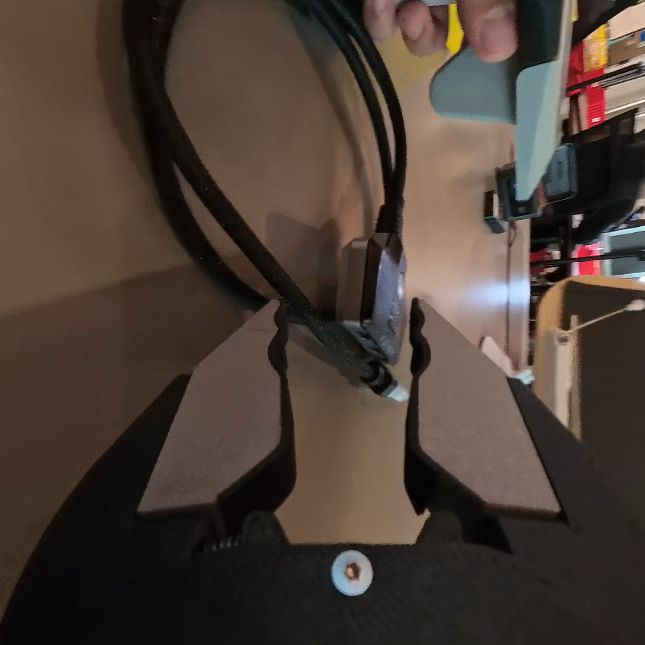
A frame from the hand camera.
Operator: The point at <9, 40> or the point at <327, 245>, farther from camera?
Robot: the point at <327, 245>
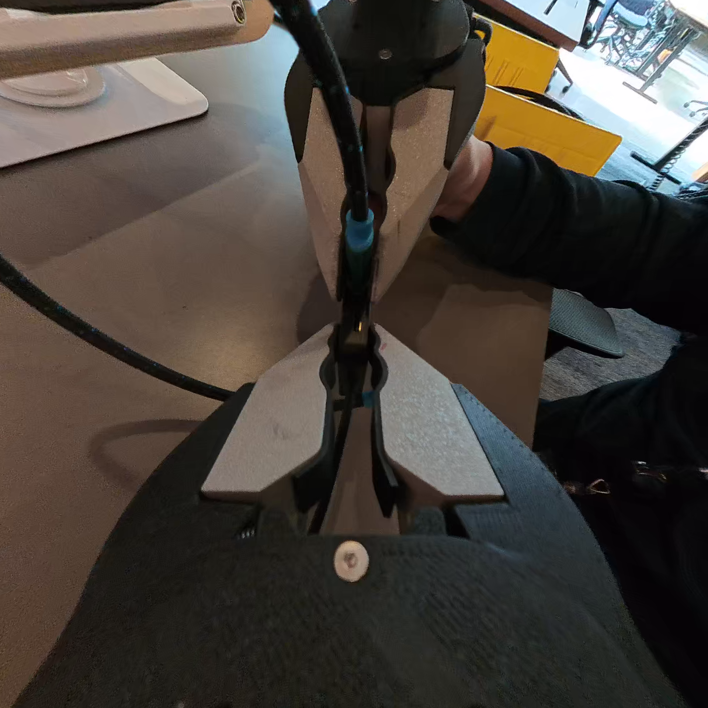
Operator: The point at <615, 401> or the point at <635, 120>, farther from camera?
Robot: the point at <635, 120>
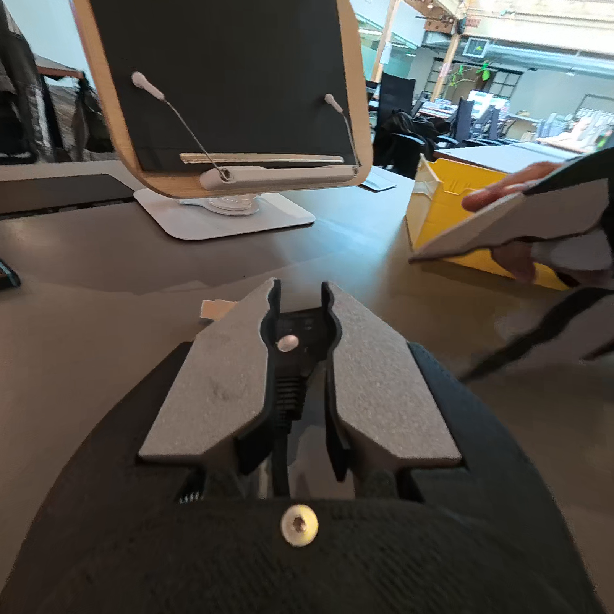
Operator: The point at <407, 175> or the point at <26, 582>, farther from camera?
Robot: the point at <407, 175>
